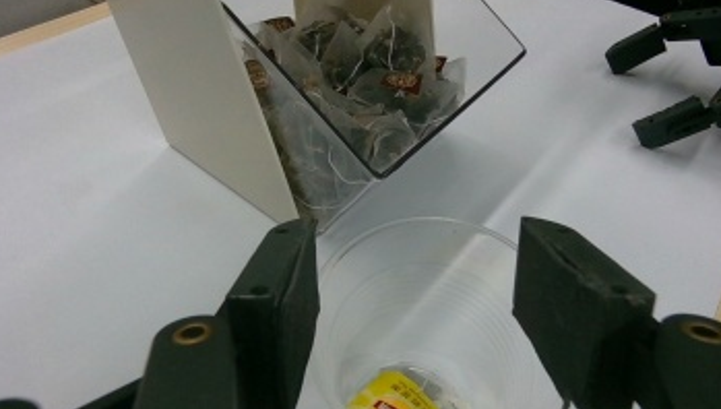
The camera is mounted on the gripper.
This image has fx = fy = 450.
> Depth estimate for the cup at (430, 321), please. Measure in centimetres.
21.6 centimetres
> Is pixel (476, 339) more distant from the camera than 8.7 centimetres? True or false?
true
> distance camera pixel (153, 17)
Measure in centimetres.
20.8 centimetres
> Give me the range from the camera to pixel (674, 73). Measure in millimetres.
369 millimetres
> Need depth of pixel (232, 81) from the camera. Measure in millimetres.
195 millimetres
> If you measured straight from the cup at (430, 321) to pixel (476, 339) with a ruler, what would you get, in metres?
0.023 metres
